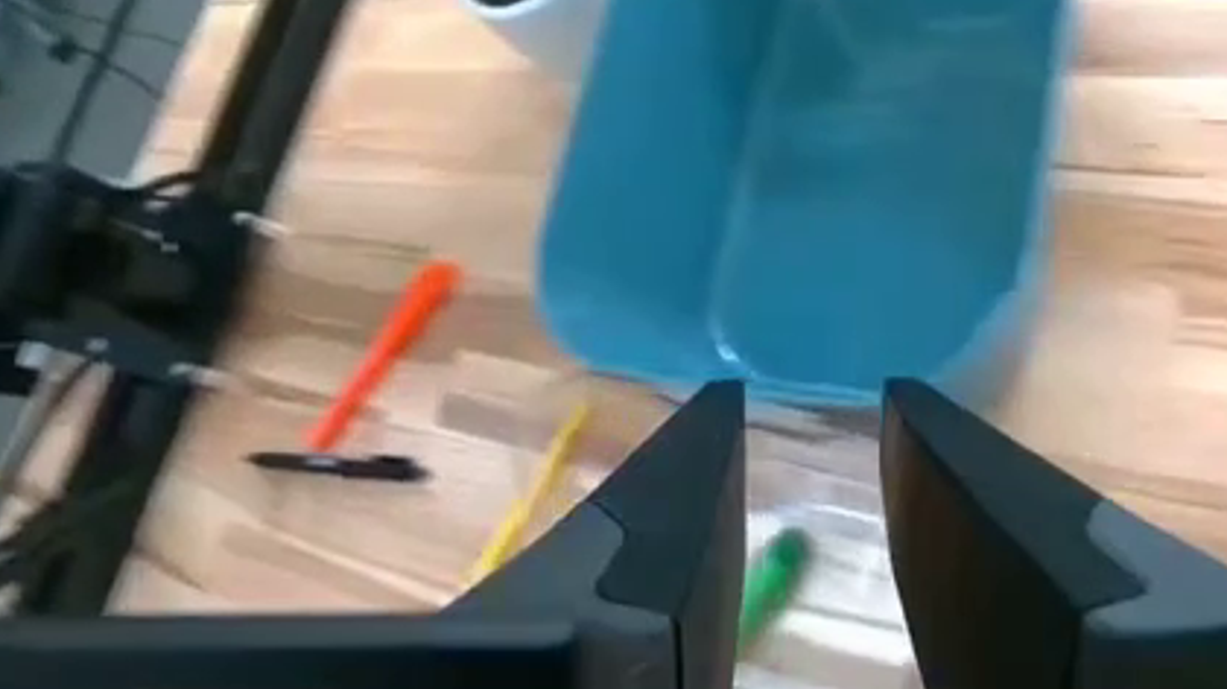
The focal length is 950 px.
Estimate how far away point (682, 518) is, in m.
0.07
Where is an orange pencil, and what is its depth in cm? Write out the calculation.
Pixel: (433, 284)
Edge pixels: (311, 444), (449, 263)
Size in the image = sqrt((449 - 311)^2 + (444 - 263)^2) = 228 px
Physical size ≈ 13.8 cm
Depth = focal length * physical size / size in the image = 950 * 13.8 / 228 = 57.5 cm
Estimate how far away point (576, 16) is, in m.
0.53
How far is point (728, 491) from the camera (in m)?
0.08
